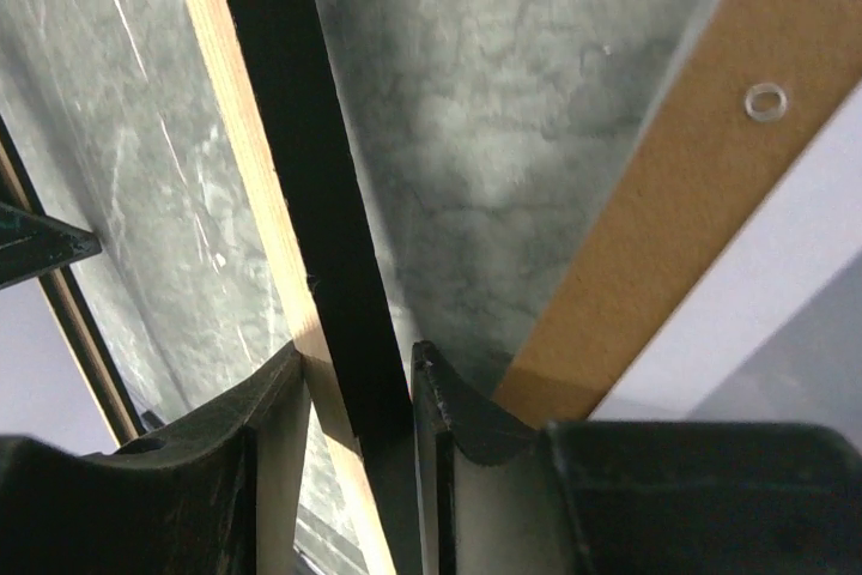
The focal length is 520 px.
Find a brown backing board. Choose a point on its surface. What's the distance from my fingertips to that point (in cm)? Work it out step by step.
Where the fingertips would meet: at (364, 350), depth ≈ 14.9 cm
Brown backing board: at (711, 161), depth ≈ 7.3 cm
Ahead = object depth - fingertip depth = 7.3 - 14.9 = -7.6 cm
Right of the fingertips ≈ 5.2 cm
Down from the fingertips ≈ -3.6 cm
Total distance = √(ahead² + right² + down²) = √((-7.6)² + 5.2² + (-3.6)²) = 9.9 cm
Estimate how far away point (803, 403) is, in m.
0.078
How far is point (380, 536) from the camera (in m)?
0.140
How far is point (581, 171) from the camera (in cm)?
9.2
